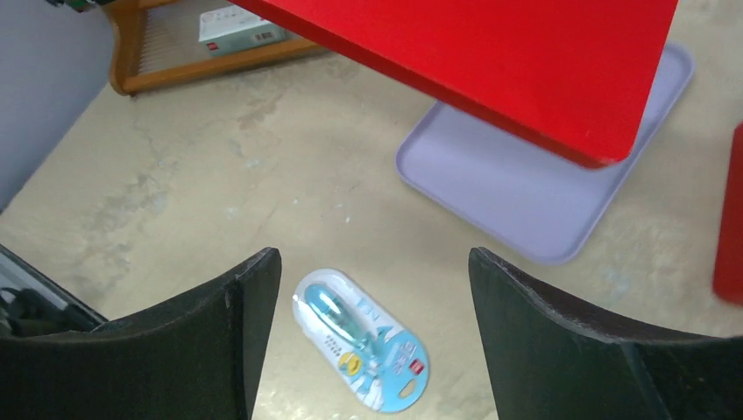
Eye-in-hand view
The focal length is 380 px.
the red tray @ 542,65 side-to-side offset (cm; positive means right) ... 7.6
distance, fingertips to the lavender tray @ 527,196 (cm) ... 30.5
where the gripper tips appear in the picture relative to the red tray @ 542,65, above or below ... below
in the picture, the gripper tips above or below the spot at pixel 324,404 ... above
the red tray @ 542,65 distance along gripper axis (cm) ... 7.8
